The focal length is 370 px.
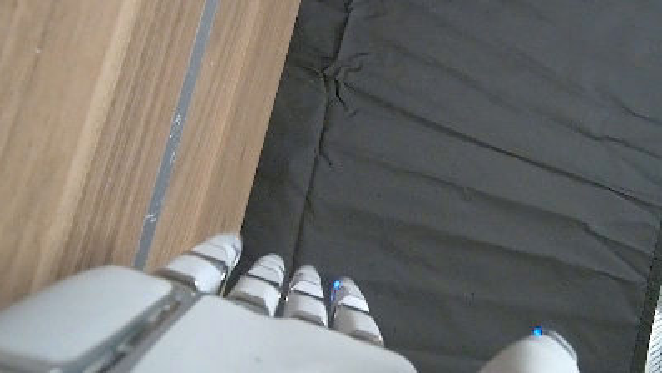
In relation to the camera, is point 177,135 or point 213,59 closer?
point 177,135

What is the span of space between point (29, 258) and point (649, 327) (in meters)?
1.00

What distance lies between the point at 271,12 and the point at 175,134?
8.77 inches

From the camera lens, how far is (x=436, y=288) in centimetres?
64.3

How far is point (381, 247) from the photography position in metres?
0.63

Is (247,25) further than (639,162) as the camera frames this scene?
No

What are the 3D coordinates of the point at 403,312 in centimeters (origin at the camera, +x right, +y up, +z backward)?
(13.1, -20.8, -62.8)

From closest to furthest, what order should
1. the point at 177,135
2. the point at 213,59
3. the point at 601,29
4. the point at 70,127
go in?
the point at 70,127 → the point at 177,135 → the point at 213,59 → the point at 601,29

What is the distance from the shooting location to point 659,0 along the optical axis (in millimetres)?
759

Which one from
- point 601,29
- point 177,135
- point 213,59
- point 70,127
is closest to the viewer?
point 70,127

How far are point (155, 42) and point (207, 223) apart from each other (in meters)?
0.19

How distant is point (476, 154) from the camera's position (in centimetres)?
68.2

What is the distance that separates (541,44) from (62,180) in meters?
0.81

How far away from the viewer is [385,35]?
67.6cm

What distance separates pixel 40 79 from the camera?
15.4 centimetres

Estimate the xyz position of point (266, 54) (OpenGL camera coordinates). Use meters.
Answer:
(-0.069, 0.136, -0.448)

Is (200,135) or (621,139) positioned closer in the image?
(200,135)

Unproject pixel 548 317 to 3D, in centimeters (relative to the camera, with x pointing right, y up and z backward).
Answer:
(43.8, -24.2, -67.2)

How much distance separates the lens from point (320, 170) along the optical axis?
627 mm

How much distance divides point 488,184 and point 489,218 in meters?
0.06

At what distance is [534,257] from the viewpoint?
67.8cm

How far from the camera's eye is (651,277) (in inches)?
27.70

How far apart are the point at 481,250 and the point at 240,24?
1.768ft
